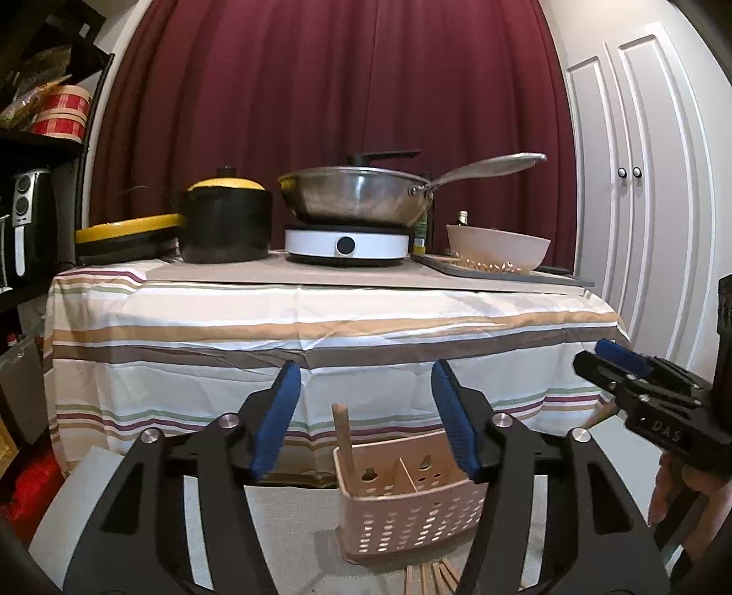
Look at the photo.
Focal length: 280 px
Q: Which is closest to the camera between pixel x=463, y=380 and pixel x=167, y=226?
A: pixel x=463, y=380
Q: Which is closest to the camera between pixel x=465, y=250 and pixel x=497, y=417?
A: pixel x=497, y=417
Q: Which is closest to the camera between pixel x=213, y=167 and pixel x=244, y=462?
A: pixel x=244, y=462
Q: What's the distance to pixel x=310, y=137 from the camera position? In mm, please.
A: 792
Q: what's the real distance pixel x=497, y=417 to pixel x=465, y=250
In mm, please.
A: 481
Q: distance from pixel x=213, y=167 to pixel x=244, y=462? In mm, please.
A: 942
Q: Next, the distance between pixel x=167, y=226 and pixel x=463, y=380. In mm, please.
A: 666
